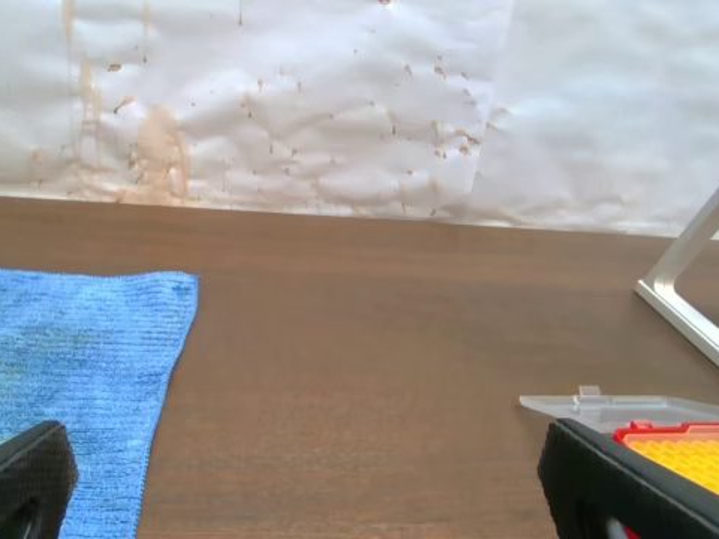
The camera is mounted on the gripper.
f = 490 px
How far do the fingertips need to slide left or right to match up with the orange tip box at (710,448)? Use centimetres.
Around 21.9 cm right.

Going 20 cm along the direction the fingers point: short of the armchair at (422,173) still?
I can't answer that: there isn't an armchair in the photo.

